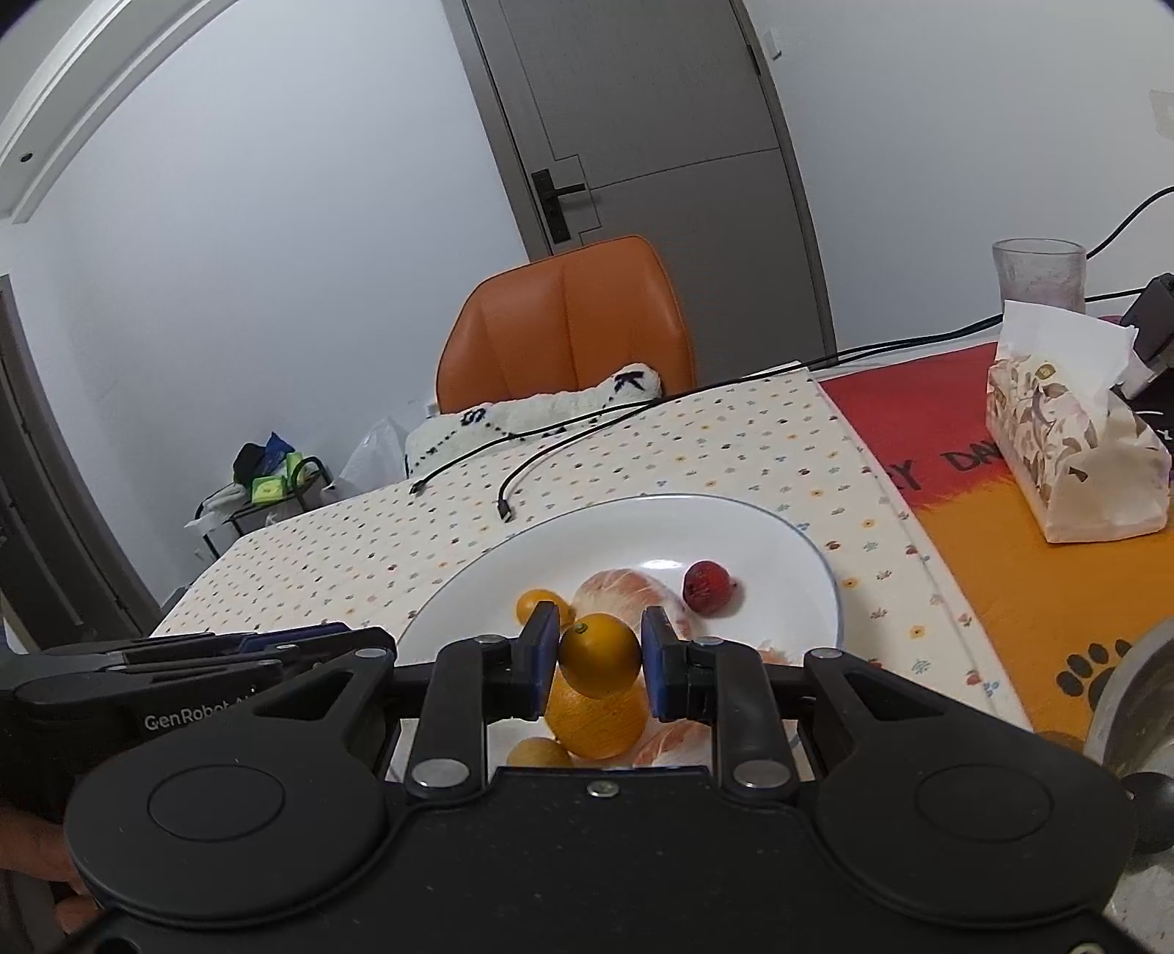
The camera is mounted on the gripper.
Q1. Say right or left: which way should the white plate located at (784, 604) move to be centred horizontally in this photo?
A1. left

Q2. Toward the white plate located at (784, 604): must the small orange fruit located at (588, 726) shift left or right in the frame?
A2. right

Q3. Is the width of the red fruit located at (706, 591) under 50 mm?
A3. yes

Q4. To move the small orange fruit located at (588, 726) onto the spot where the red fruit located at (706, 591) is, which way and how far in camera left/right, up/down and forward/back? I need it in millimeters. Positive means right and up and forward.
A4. (53, 38, 64)

